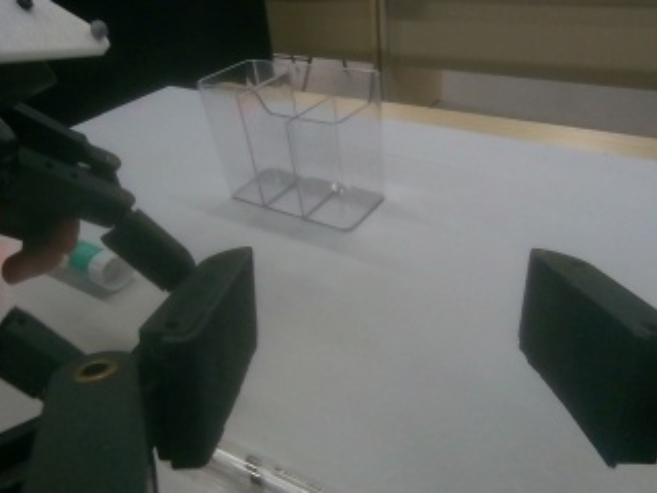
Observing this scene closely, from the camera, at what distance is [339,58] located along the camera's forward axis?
6.275ft

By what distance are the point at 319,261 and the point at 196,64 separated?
1357mm

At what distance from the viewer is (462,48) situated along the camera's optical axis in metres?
1.621

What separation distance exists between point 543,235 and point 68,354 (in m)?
0.288

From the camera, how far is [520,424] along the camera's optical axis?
0.201 meters

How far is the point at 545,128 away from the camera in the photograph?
1.608 feet

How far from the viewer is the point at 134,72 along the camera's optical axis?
1.323m

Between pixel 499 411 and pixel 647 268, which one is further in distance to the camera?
pixel 647 268

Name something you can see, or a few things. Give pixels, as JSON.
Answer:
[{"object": "clear plastic organizer", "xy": [298, 142]}]

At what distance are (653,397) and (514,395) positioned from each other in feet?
0.528

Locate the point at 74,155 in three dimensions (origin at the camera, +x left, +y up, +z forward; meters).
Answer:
(0.114, 0.041, 0.206)

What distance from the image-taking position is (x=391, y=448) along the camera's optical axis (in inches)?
7.87

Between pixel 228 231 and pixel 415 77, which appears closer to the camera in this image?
pixel 228 231

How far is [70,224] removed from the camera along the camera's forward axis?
0.202 metres

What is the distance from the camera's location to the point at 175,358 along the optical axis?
2.61 inches

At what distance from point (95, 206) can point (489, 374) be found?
20.3cm

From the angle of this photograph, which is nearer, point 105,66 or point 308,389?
point 308,389

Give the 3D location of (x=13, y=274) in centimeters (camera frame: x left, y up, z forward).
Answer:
(14.1, -1.2, 20.6)
